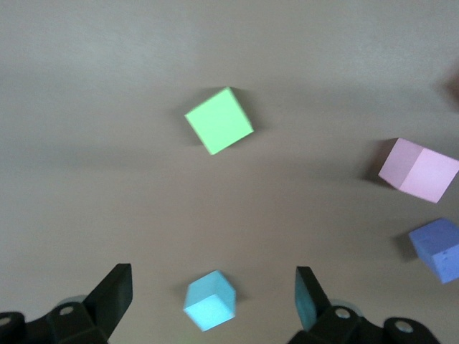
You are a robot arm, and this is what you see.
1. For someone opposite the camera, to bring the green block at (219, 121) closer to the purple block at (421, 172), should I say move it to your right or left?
left
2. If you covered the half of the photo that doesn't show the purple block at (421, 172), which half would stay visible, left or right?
right
